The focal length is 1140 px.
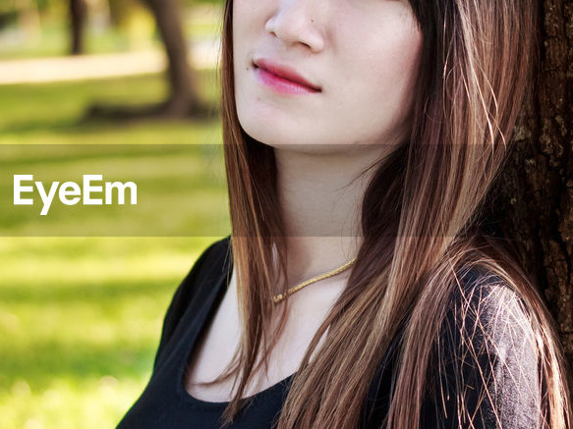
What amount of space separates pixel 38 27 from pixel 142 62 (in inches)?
703

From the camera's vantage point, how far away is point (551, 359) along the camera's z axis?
143 cm

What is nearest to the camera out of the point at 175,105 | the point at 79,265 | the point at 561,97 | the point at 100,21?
the point at 561,97

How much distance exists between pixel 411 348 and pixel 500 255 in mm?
246

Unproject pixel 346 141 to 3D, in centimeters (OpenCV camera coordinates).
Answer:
(8, -10, 157)

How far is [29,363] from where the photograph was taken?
557 cm

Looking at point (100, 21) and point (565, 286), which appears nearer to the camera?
point (565, 286)

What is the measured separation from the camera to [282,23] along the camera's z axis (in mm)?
1521

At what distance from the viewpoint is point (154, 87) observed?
754 inches

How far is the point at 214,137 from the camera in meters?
2.34

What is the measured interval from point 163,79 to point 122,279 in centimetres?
1388

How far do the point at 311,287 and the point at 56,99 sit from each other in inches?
655

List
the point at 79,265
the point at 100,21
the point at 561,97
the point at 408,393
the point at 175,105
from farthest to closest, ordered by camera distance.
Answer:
the point at 100,21
the point at 175,105
the point at 79,265
the point at 561,97
the point at 408,393

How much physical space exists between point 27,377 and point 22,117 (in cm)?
1069

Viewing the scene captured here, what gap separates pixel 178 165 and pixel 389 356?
10.4 metres

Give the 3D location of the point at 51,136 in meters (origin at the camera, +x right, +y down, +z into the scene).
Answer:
(-2.77, -0.92, 13.32)

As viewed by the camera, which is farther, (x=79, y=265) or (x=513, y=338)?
(x=79, y=265)

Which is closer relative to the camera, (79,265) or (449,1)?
(449,1)

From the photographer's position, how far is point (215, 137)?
2.32 m

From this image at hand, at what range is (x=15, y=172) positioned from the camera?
3132mm

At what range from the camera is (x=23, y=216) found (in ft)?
30.5

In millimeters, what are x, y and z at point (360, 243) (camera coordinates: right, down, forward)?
(105, 42, 1664)

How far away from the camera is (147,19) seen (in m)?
34.0
